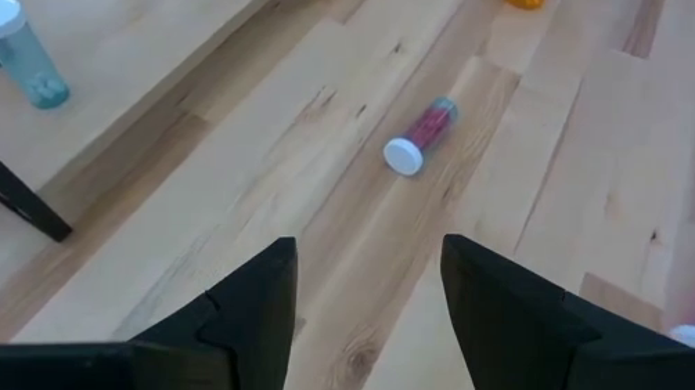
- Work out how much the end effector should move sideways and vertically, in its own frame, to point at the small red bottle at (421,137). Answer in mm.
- Right 53 mm, down 23 mm
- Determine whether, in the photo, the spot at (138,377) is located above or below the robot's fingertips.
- Below
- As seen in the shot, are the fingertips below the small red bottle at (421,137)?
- Yes
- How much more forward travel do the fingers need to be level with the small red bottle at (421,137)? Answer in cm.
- 20.3 cm
